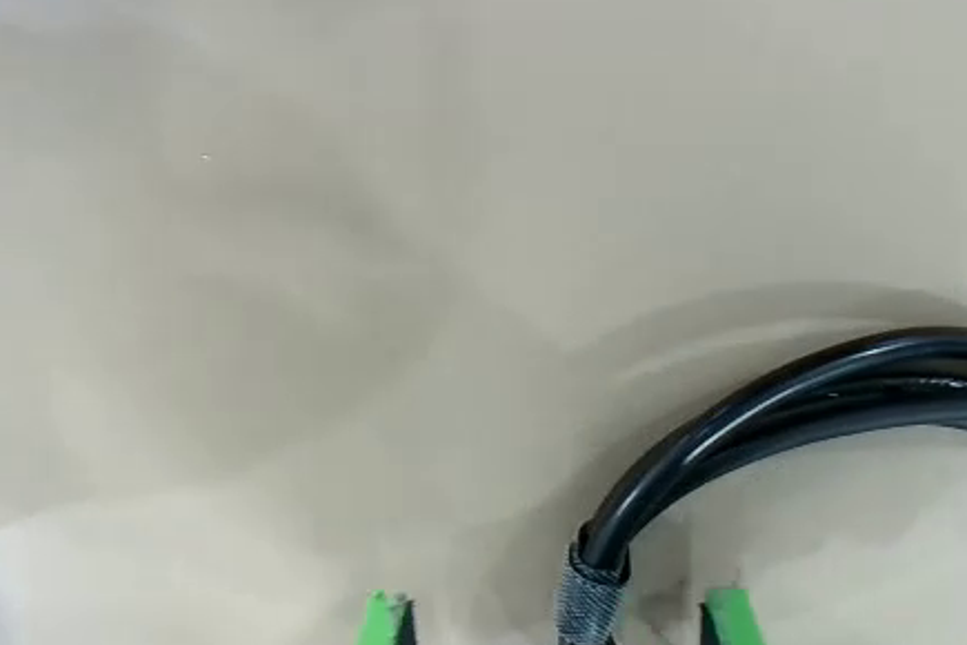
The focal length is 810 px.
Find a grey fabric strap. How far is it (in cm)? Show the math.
Pixel: (590, 594)
Edges: (558, 589), (618, 606)
Apparent size = sqrt((618 - 558)^2 + (606 - 589)^2) = 62 px
True size: about 1.1 cm
Distance = focal length * true size / apparent size = 810 * 1.1 / 62 = 14.4 cm
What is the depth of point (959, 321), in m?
0.14
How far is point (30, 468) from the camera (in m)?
0.15
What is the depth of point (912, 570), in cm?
15.6
